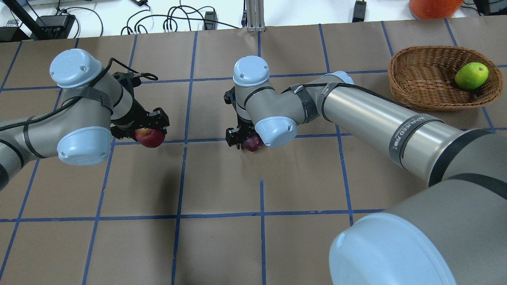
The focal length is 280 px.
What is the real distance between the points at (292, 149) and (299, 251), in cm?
29.6
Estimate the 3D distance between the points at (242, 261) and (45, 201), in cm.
62.3
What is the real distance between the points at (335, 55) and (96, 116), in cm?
82.2
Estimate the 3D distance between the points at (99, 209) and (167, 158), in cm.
24.4
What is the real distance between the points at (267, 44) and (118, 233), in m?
0.805
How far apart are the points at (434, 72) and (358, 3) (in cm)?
47.6
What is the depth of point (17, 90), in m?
1.029
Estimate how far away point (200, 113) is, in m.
0.940
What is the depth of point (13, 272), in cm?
75.3
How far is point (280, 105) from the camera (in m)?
0.548
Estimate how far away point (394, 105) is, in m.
0.407
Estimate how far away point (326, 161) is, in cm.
84.0
